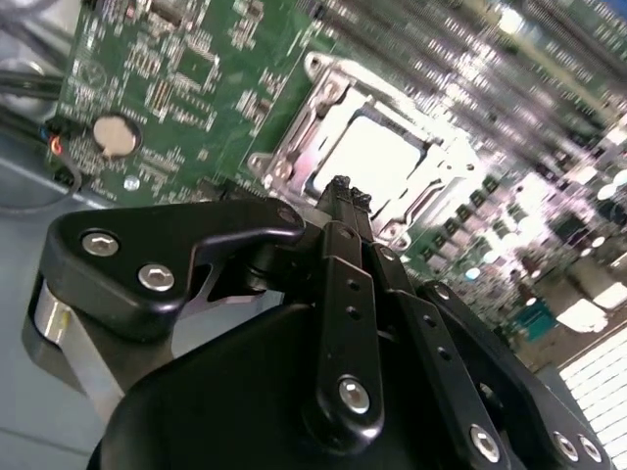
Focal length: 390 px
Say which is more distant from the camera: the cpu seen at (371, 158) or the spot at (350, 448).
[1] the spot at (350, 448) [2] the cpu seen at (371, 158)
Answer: 2
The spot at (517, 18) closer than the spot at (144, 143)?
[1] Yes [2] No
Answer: 1
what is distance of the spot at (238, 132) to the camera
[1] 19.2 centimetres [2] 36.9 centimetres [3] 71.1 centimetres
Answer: 1
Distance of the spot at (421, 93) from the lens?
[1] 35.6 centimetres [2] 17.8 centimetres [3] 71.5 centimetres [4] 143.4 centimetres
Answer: 2
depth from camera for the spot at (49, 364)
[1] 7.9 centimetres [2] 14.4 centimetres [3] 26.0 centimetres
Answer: 1
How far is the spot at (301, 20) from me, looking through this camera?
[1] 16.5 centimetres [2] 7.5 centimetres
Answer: 1
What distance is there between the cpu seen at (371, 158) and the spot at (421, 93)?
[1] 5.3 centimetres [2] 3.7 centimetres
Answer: 2
